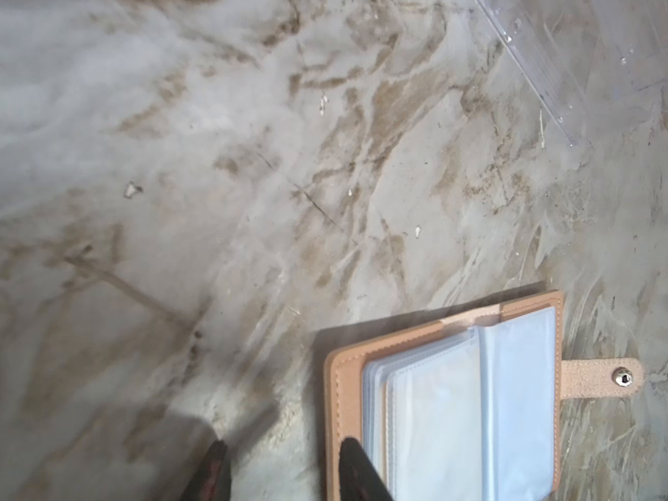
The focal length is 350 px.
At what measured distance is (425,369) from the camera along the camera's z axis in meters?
0.132

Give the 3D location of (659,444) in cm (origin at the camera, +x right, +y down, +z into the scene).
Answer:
(28.1, 15.9, 34.7)

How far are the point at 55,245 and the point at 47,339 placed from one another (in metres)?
0.019

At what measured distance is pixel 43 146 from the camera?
6.7 cm

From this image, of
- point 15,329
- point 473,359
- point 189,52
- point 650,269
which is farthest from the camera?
point 650,269

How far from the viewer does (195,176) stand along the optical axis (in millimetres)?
87

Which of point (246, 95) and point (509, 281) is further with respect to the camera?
point (509, 281)

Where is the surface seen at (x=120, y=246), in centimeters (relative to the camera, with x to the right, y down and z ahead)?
(-5.0, -0.1, 7.6)

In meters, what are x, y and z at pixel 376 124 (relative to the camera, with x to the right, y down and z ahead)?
(0.014, -0.041, 0.128)

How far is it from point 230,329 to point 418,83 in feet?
0.362

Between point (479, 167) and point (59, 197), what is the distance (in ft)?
0.523

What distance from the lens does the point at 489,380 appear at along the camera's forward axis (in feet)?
0.523

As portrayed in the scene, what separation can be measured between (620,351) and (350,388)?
0.857 ft

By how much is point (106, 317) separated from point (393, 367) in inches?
3.46

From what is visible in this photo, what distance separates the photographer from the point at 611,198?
263 millimetres

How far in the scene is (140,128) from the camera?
0.079 meters

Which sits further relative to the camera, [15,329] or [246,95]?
[246,95]

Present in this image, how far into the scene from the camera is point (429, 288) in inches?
5.79

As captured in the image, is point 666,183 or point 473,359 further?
point 666,183

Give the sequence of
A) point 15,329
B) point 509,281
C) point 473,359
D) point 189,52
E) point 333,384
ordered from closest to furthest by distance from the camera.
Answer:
point 15,329 → point 189,52 → point 333,384 → point 473,359 → point 509,281

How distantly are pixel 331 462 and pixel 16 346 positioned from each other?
0.292 ft

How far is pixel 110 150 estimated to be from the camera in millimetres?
75

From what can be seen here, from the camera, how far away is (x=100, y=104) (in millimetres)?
74
